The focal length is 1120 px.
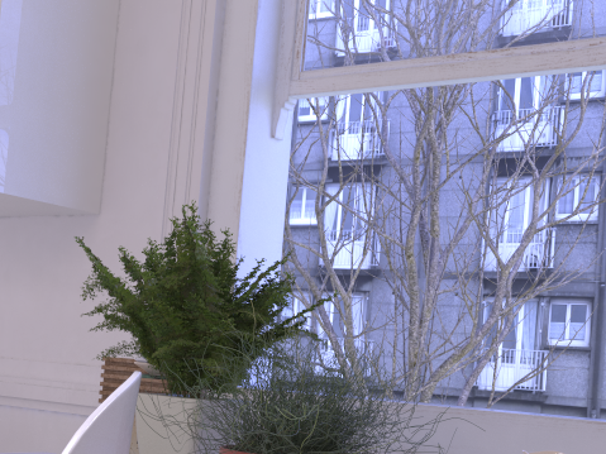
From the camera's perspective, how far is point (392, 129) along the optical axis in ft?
21.6

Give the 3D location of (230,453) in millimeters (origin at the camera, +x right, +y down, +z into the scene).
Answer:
(-111, 349, 1712)

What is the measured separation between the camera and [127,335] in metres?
2.92

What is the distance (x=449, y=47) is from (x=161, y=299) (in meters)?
1.02

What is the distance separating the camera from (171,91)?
296 centimetres

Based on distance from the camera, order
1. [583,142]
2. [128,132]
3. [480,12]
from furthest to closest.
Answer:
[583,142] > [128,132] > [480,12]

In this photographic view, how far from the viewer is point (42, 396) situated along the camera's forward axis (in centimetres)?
305

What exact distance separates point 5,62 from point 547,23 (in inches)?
51.5

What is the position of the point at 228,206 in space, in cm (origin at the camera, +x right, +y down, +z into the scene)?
(-19, -5, 283)

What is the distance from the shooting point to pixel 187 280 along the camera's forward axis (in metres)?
2.02

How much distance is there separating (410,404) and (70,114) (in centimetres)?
121

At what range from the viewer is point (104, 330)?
297 cm

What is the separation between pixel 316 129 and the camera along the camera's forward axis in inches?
272

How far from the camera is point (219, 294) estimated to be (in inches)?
81.8

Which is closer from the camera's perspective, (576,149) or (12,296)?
(12,296)

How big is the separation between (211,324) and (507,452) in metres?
0.71

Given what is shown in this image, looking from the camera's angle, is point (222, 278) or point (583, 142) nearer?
point (222, 278)

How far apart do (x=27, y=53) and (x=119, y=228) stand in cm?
50

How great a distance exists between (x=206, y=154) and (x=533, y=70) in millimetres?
857

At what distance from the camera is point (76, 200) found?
298 cm

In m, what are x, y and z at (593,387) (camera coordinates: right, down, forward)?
(1.47, 0.81, 5.60)

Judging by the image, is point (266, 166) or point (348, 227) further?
point (348, 227)

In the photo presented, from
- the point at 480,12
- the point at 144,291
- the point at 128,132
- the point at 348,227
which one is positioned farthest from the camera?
the point at 348,227
